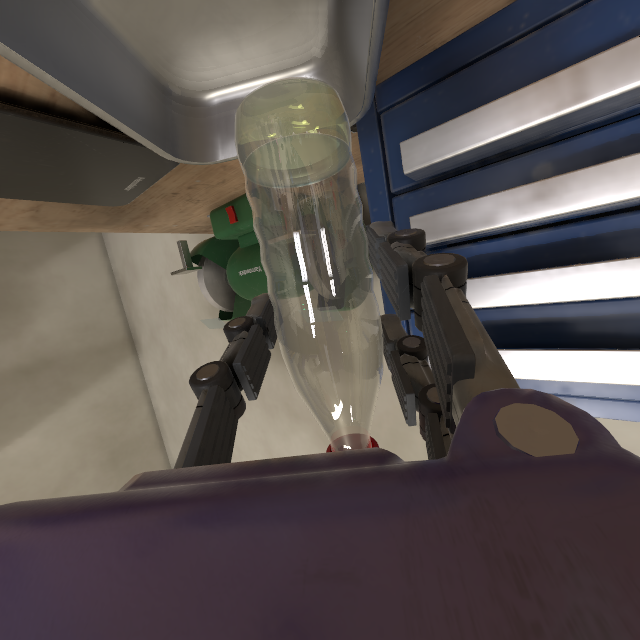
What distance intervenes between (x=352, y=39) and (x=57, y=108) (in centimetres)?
21.8

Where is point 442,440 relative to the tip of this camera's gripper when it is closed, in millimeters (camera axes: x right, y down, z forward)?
(38, 42, -55)

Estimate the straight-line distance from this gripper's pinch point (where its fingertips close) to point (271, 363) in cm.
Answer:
68.7

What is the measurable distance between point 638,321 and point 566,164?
11.7 cm

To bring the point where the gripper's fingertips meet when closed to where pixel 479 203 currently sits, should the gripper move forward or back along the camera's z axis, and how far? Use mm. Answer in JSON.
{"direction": "forward", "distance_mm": 49}

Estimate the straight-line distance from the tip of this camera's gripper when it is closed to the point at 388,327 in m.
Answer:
0.036

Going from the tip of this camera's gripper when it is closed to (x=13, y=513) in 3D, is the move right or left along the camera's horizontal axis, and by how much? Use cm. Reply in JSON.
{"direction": "left", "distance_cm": 4.1}

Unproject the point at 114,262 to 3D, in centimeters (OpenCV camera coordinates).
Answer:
(-93.7, -26.2, 127.3)

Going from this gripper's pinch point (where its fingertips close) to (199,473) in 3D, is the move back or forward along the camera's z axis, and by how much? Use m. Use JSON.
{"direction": "back", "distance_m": 0.104}

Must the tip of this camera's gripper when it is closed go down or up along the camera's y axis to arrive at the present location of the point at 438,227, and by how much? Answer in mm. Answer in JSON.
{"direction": "up", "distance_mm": 68}

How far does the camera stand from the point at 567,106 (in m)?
0.161

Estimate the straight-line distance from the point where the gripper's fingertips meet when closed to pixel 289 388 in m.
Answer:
0.675

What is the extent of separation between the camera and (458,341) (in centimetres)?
4.9

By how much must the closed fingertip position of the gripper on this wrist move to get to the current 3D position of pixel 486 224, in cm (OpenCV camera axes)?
(11.5, -6.5, 4.9)

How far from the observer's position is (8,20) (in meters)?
0.110

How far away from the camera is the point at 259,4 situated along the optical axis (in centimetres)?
15.7

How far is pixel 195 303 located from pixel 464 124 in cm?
94.0

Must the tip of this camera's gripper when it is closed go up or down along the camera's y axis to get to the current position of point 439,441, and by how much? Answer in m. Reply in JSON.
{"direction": "down", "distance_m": 0.043}

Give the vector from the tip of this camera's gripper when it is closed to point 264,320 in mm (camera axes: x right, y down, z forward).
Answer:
(-30, 3, -8)

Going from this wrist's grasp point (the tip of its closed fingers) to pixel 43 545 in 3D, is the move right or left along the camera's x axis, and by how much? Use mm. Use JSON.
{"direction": "left", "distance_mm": 32}
